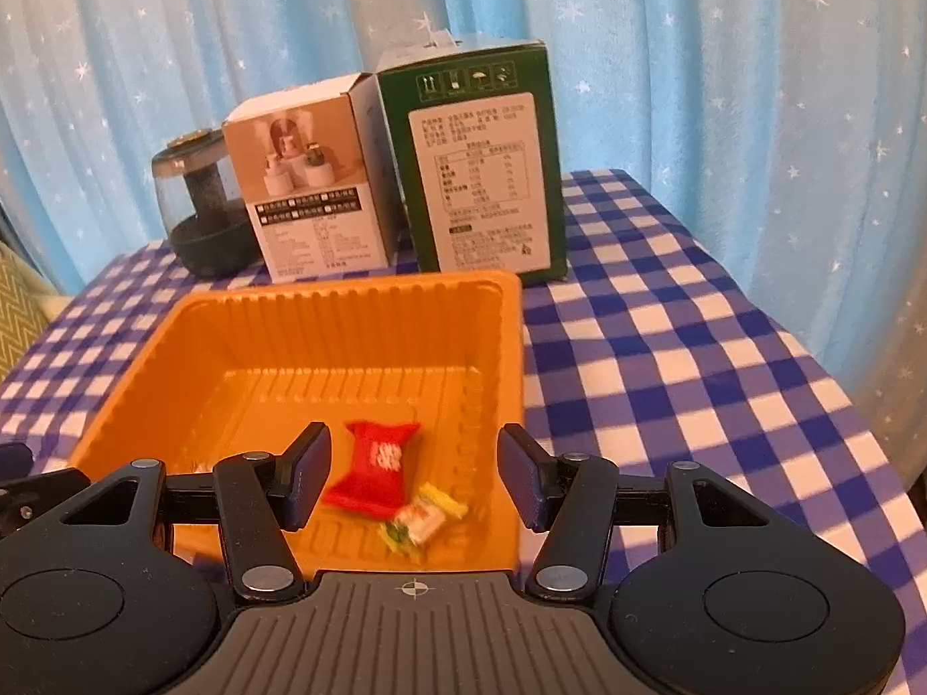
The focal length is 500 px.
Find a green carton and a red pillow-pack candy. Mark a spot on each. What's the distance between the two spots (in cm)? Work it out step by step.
Green carton: pixel (469, 108), depth ≈ 34.2 cm
Red pillow-pack candy: pixel (372, 487), depth ≈ 27.2 cm
Offset in the image plane ≈ 25.6 cm
Depth offset = 34.2 − 27.2 = 7.0 cm
Straight-line distance = √(offset in the image plane² + depth offset²) = √(25.6² + 7.0²) = 26.5 cm
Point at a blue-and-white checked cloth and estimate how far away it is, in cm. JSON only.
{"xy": [651, 363], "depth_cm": 32.2}
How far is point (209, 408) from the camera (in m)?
0.370
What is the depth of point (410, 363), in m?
0.363
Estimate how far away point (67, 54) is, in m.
0.728
